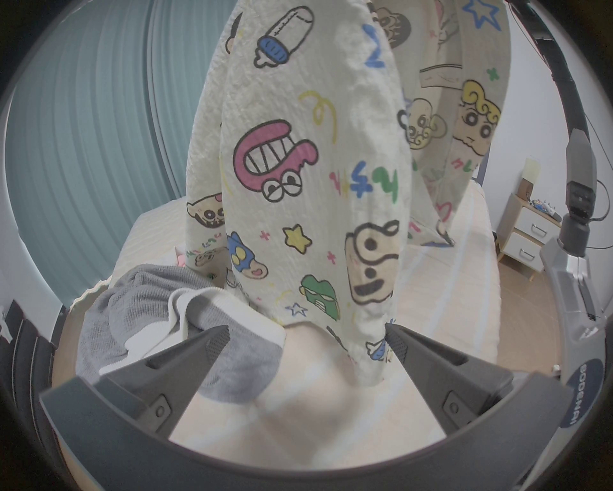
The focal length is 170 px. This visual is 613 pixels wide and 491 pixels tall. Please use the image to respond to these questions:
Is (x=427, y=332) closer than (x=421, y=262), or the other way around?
(x=427, y=332)

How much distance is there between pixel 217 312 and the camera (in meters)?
0.16

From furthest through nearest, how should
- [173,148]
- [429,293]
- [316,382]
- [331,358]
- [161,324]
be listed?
1. [173,148]
2. [429,293]
3. [331,358]
4. [316,382]
5. [161,324]

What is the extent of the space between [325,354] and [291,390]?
0.06m

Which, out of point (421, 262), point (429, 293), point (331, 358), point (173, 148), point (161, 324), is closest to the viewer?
point (161, 324)

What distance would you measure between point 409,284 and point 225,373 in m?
0.29

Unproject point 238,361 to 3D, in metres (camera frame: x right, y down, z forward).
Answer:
(-0.074, 0.127, 0.150)

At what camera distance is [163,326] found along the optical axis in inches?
4.73

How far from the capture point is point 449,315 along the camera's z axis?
0.605 feet

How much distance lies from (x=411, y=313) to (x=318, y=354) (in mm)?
142

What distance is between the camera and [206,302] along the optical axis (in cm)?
16.0

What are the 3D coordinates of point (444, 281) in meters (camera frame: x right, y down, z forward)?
(0.248, 0.064, 0.236)

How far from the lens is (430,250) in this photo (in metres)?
0.31

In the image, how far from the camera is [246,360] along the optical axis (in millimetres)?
153

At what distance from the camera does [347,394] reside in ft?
0.43

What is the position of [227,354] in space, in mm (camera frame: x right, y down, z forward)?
(-86, 120, 149)

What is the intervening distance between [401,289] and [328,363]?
0.531 feet

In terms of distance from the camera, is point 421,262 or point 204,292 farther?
point 421,262

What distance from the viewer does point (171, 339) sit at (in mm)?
115

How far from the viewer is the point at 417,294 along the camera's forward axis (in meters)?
0.23

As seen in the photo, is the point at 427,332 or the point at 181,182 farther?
the point at 181,182

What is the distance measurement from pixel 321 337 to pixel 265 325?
2.79 inches

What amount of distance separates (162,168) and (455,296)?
1693 mm
